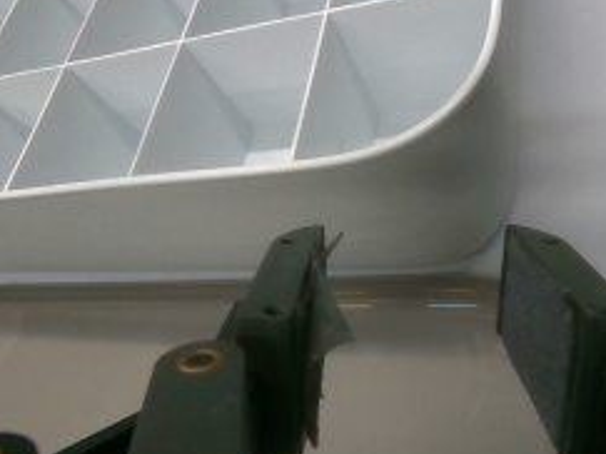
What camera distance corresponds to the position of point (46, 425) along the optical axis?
222mm

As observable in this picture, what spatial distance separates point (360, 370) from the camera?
0.173m

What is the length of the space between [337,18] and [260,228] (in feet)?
0.243

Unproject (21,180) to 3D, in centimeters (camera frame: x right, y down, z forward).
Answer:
(-10.5, -1.7, 21.7)

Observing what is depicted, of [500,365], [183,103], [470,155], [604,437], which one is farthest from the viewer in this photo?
[183,103]

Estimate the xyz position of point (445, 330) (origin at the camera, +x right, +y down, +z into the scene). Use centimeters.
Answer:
(4.5, 3.2, 16.6)

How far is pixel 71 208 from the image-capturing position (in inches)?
6.83

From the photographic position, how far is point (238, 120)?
0.763 ft

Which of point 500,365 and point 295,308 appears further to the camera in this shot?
point 500,365

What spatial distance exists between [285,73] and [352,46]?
0.031 meters

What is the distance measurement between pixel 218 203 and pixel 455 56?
94mm

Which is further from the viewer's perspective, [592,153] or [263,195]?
[592,153]

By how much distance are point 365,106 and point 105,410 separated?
150mm

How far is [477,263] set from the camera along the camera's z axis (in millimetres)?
175

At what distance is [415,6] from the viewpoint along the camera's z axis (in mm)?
167

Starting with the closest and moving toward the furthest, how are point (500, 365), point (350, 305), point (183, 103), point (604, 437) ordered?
point (604, 437)
point (500, 365)
point (350, 305)
point (183, 103)

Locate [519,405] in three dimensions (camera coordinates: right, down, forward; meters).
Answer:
(0.061, 0.050, 0.146)

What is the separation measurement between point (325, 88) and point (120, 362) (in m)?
0.133

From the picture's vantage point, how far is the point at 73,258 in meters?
0.226

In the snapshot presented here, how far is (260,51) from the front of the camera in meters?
0.200

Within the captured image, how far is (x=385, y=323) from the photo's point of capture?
0.176 meters

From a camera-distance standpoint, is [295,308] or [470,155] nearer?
[295,308]

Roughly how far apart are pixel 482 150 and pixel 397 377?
76 millimetres
